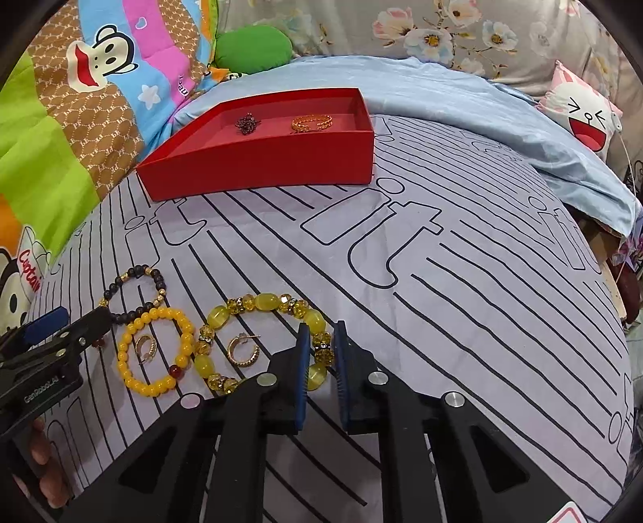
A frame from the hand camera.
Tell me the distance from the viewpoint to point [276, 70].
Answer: 0.683 meters
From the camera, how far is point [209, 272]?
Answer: 0.159 meters
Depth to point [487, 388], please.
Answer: 0.098 meters
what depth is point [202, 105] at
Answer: 0.402 meters
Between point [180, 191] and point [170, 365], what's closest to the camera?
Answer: Point [170, 365]
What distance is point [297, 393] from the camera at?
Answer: 0.074 meters
